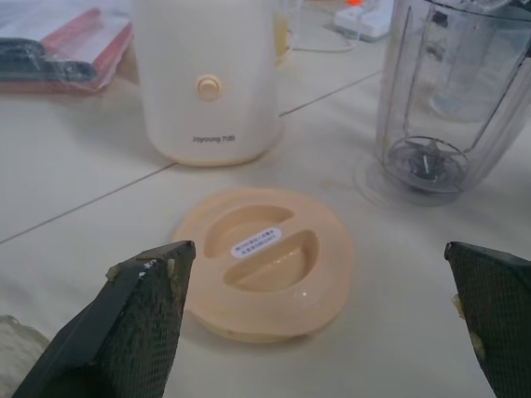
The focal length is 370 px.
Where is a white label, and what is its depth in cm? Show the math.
Location: (271, 235)
Edges: (232, 255), (281, 230)
Size in the image = √((281 − 232)² + (255 − 230)²) = 55 px
Real size ≈ 4.0 cm
Depth = focal length × real size ÷ size in the image = 370 × 4.0 ÷ 55 = 26.9 cm
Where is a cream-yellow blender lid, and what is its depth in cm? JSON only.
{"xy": [273, 266], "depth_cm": 26.9}
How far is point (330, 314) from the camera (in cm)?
22.7
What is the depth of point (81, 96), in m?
0.479
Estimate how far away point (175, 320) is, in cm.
8.5
